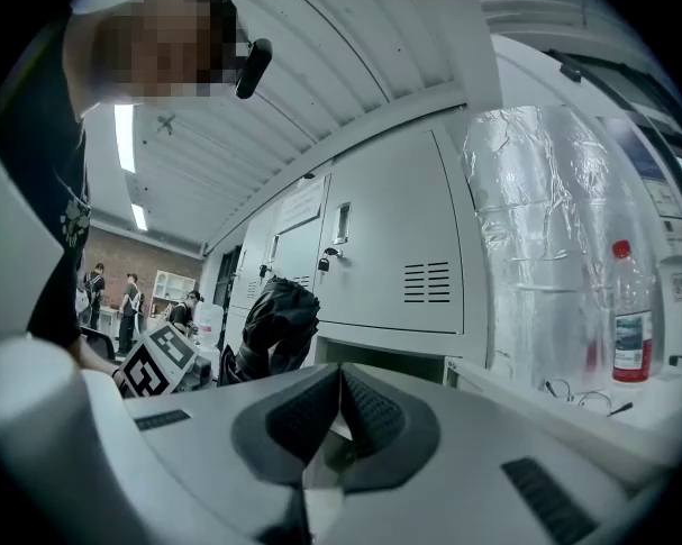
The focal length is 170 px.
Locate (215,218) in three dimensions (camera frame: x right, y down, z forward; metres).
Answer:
(-2.318, -1.013, 2.650)

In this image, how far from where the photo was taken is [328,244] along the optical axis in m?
0.389

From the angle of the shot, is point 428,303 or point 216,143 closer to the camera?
point 428,303

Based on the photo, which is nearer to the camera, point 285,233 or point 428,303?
point 428,303

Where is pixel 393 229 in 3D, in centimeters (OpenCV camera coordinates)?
(9.5, -7.7, 29.6)

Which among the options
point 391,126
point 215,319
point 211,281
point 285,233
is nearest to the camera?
point 285,233

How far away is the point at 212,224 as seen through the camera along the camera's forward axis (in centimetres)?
282.4

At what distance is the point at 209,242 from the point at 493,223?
4.710 meters

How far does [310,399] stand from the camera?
0.072m

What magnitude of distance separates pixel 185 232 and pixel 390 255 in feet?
15.137

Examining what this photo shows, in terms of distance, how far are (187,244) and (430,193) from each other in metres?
4.894

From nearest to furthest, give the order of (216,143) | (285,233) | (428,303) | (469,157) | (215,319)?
(428,303) < (469,157) < (285,233) < (216,143) < (215,319)

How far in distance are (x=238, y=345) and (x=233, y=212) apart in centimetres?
278.0

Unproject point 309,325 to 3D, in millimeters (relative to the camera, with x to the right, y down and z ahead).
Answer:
(-33, 55, 170)

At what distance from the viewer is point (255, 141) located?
4.346ft

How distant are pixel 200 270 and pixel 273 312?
4769 mm

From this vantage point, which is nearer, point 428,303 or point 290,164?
point 428,303

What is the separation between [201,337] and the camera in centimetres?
160.1

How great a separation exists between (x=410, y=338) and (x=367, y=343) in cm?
7.2

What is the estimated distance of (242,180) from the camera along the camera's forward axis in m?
1.839

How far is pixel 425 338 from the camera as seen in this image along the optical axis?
0.217m

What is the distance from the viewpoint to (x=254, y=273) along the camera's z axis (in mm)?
606

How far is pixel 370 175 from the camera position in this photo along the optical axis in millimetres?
368
